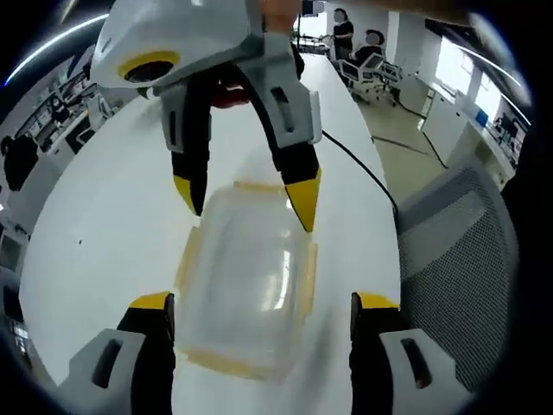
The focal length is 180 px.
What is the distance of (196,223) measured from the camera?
0.841 ft

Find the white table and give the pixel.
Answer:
(95, 225)

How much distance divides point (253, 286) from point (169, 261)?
0.124 m

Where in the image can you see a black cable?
(358, 162)

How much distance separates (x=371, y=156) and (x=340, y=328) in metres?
0.323

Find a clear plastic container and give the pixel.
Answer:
(246, 277)

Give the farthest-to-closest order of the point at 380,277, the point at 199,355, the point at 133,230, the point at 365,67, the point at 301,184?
the point at 365,67 → the point at 133,230 → the point at 380,277 → the point at 199,355 → the point at 301,184

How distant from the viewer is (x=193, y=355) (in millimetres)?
153

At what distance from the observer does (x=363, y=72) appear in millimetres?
1713

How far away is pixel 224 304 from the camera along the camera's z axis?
19.3 centimetres

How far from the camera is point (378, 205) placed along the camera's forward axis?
0.264m

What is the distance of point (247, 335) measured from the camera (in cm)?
17.2

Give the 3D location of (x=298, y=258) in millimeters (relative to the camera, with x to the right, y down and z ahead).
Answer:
(35, 61, 225)

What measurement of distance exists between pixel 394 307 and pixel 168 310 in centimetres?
12.4

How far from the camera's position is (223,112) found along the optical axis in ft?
1.454

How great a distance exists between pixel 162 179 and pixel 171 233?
0.130 metres

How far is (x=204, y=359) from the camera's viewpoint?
0.500ft

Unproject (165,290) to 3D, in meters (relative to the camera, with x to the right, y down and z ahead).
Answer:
(-0.142, 0.109, 0.199)

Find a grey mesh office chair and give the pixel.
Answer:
[458,251]

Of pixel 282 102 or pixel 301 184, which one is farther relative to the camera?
pixel 301 184

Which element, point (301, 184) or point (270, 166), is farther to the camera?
point (270, 166)
